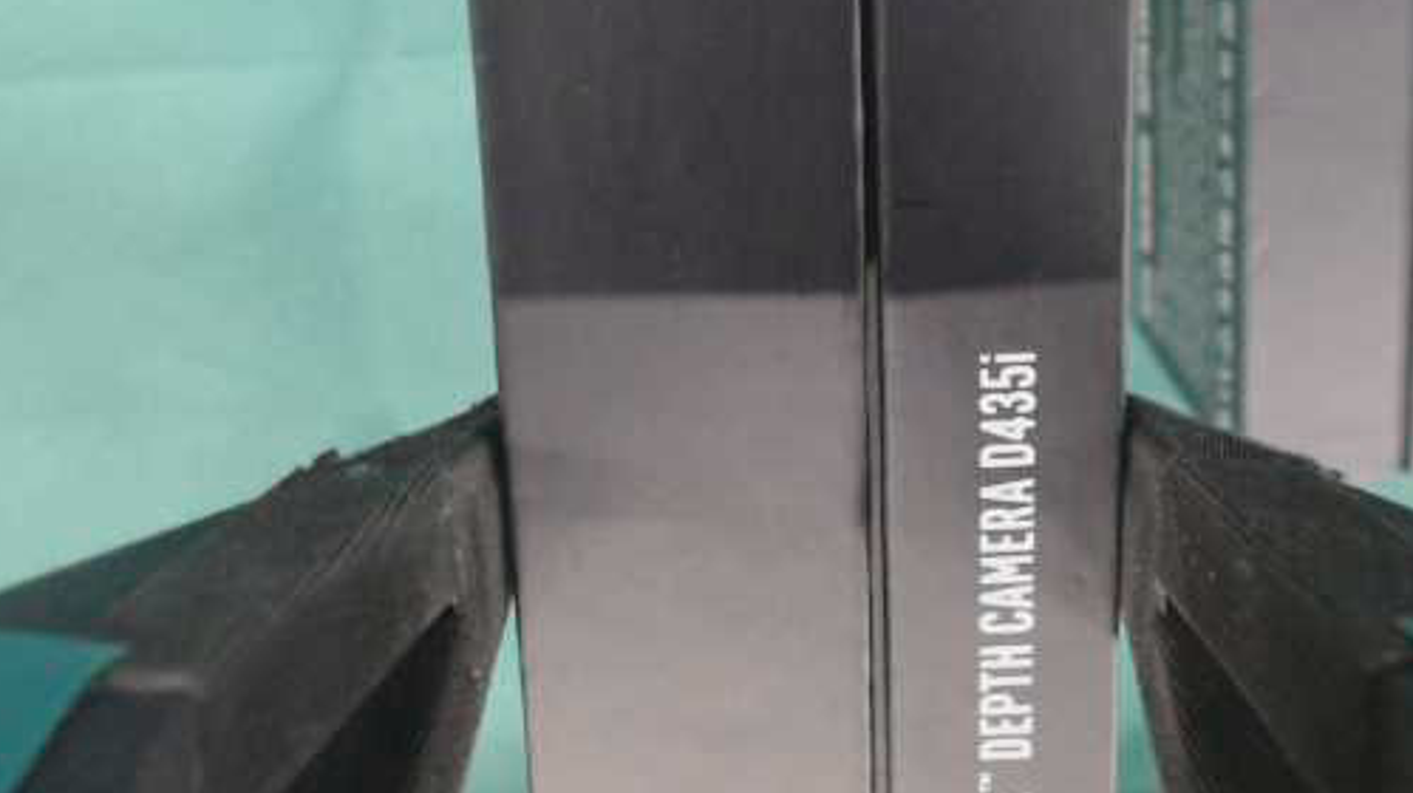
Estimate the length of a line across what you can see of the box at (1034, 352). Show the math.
Real size ≈ 2.0 cm
Opposite edges: (884, 352), (1119, 352)
Size in pixels = 1119 − 884 = 235 px
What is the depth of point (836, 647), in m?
0.159
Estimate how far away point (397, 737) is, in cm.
13.7
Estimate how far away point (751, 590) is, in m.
0.157
